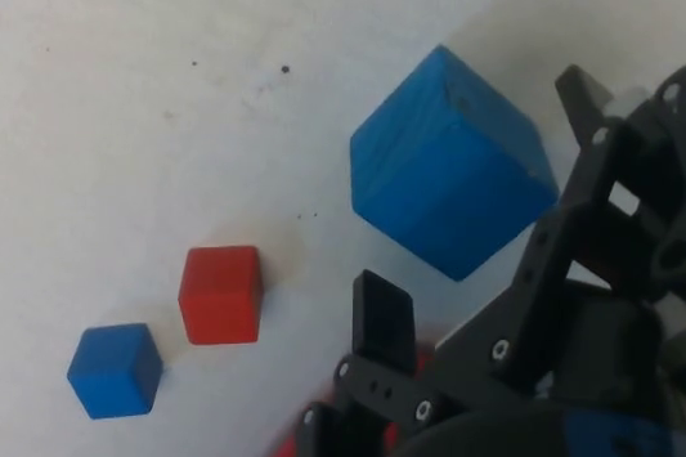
The large blue block at (453, 174): how wide in mm?
=> I'd estimate 67mm.
From the camera, how far is the large blue block at (453, 174) in mm?
=> Estimated at 247mm.
